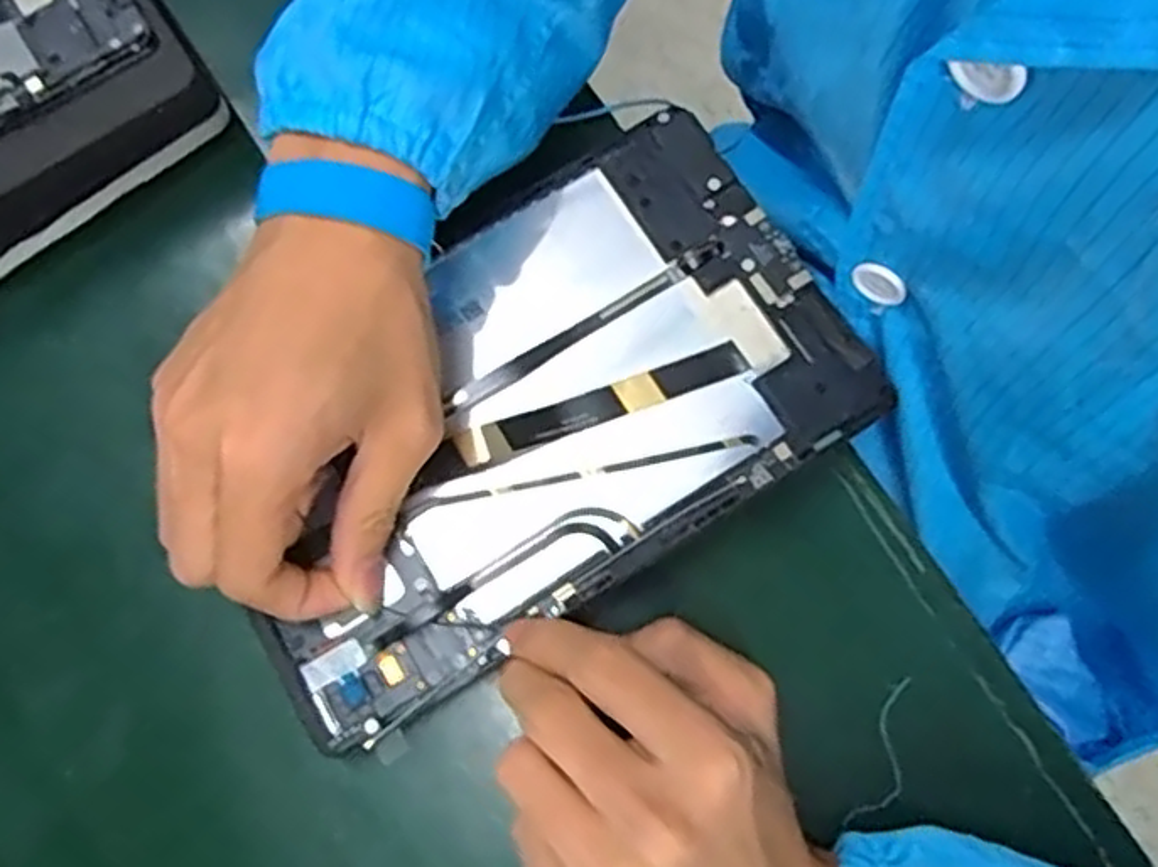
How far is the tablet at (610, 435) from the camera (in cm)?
35.8
